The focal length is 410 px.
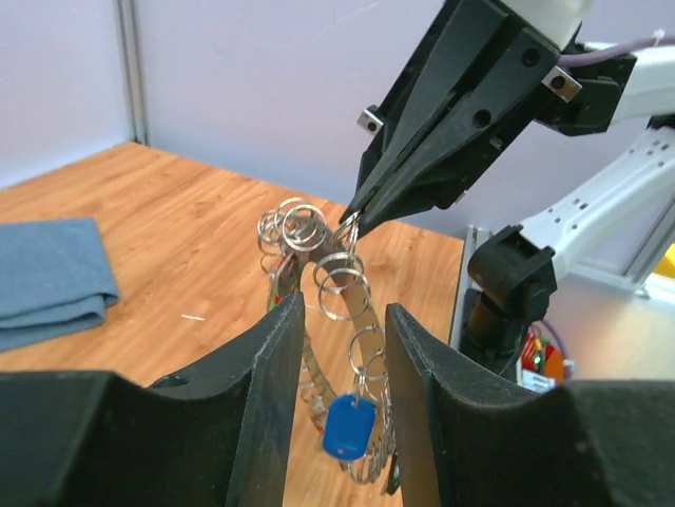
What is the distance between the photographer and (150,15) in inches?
30.18

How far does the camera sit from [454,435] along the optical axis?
0.177ft

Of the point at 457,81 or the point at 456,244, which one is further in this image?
the point at 456,244

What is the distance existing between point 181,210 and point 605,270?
73.4 cm

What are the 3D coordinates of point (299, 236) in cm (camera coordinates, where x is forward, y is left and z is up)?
(20.5, 2.2, 1.1)

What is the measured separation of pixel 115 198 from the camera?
663 mm

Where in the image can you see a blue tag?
(348, 426)

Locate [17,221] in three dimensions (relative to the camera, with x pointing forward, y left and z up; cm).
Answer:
(57.3, 46.0, 5.1)

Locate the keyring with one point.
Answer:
(338, 280)

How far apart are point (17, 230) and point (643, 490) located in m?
0.662

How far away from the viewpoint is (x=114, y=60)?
0.787 metres

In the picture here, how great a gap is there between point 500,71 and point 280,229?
0.129 metres

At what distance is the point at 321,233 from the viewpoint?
0.663 ft

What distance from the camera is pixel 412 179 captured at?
0.190m

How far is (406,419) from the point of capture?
0.296 feet

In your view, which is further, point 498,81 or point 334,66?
point 334,66

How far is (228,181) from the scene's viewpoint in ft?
2.557

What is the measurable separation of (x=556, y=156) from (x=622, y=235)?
178 mm

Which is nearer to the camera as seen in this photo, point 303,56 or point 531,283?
point 531,283
